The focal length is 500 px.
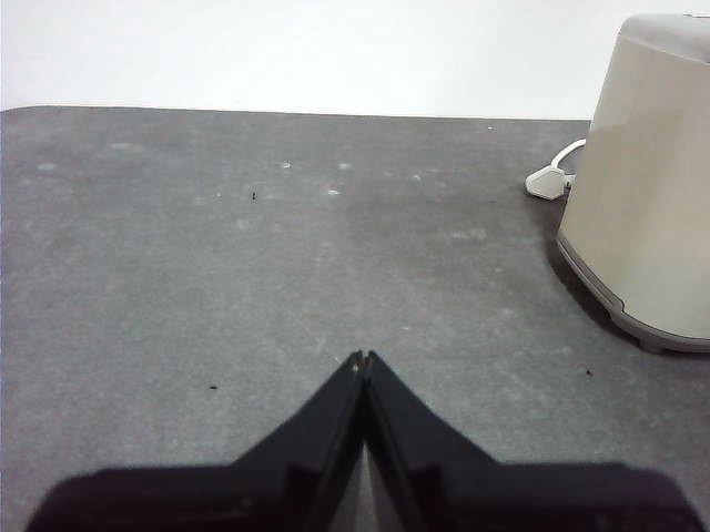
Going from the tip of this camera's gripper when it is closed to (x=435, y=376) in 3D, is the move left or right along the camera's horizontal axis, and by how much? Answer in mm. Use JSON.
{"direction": "right", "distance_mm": 41}

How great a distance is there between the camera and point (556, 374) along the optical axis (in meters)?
0.303

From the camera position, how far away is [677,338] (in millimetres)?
302

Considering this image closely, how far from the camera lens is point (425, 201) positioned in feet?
1.615

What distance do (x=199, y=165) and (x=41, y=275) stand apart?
21.7 cm

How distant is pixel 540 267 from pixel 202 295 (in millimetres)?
258

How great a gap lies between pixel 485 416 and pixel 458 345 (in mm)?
56

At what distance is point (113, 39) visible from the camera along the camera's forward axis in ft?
2.079

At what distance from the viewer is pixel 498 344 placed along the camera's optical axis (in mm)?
322

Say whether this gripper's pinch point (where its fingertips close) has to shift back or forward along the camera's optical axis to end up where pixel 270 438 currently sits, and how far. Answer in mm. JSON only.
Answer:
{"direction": "back", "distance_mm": 36}

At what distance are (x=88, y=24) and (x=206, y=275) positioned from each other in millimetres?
458

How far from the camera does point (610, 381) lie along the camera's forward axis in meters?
0.300

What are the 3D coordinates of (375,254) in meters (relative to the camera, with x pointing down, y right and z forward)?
(-0.010, 0.010, 0.404)

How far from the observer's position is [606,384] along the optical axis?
0.298 meters

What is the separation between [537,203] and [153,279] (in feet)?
1.185

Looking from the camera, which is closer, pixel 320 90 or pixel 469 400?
pixel 469 400

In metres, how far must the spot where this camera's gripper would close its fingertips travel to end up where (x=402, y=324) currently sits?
0.211

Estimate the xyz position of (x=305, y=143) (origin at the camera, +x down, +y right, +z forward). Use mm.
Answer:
(-149, -70, 607)

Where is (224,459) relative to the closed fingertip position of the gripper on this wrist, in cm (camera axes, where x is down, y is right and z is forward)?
(6.2, -6.6, 11.6)

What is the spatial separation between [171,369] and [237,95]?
1.637ft

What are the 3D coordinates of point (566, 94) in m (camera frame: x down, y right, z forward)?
(-0.250, 0.294, 0.735)

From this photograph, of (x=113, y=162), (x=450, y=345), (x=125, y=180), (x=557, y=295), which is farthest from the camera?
(x=113, y=162)

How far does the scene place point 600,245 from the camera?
33.4 cm

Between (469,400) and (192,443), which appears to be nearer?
(192,443)

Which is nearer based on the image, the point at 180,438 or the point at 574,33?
the point at 180,438

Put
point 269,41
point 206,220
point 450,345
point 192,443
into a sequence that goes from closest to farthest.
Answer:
1. point 192,443
2. point 450,345
3. point 206,220
4. point 269,41

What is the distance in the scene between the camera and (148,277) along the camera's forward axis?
35.7 centimetres
